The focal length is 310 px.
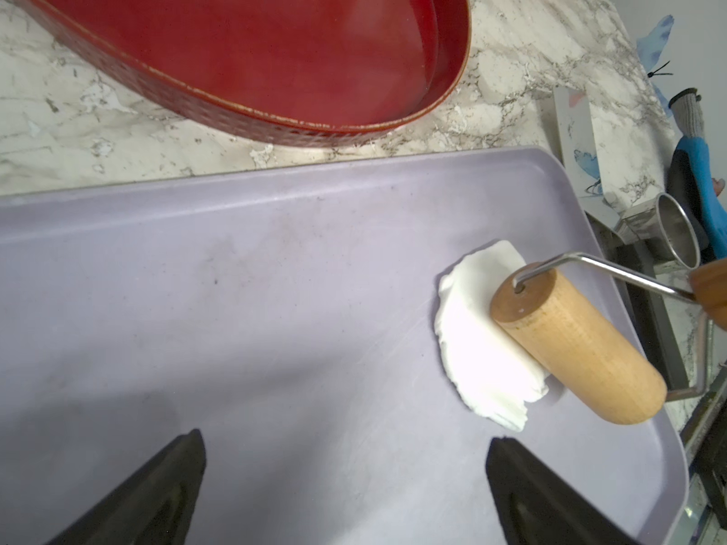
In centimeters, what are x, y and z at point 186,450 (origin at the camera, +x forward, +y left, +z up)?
(8.6, 5.3, -4.9)

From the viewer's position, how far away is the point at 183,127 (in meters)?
0.137

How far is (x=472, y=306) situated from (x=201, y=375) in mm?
150

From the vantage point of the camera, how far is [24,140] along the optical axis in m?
0.107

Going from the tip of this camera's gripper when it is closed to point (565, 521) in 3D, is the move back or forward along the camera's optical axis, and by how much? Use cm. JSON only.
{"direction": "back", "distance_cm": 2.9}

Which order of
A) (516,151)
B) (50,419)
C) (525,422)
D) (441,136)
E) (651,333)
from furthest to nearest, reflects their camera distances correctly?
(651,333), (516,151), (441,136), (525,422), (50,419)

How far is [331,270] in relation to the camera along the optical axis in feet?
0.502

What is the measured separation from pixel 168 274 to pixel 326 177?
3.46 inches

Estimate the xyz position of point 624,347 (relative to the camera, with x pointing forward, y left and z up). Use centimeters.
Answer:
(16.6, -13.4, -3.6)

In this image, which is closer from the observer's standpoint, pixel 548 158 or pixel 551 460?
pixel 551 460

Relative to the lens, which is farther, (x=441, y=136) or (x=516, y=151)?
(x=516, y=151)

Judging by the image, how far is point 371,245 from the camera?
0.169 metres

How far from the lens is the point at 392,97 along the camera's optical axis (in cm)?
20.7

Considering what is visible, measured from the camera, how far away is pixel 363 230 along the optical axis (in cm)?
16.8

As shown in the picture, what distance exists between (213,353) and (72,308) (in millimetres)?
49

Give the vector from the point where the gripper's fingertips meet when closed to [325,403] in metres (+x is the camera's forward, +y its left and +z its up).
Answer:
(0.041, 0.011, -0.003)

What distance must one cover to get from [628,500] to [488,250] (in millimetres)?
184

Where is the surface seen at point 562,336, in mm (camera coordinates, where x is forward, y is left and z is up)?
(161, -100, -31)

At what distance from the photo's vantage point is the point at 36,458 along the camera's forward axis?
87mm

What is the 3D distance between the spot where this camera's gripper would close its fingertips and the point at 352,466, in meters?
0.048

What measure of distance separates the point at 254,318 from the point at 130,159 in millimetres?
81

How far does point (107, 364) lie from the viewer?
0.101m

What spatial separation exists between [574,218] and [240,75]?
0.896ft

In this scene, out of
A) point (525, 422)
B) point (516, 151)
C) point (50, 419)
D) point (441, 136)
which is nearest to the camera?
point (50, 419)

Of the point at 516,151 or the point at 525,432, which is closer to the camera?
the point at 525,432

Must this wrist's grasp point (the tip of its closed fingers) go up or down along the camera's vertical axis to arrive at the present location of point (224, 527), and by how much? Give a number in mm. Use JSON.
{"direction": "down", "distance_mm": 34}

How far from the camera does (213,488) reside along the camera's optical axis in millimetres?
107
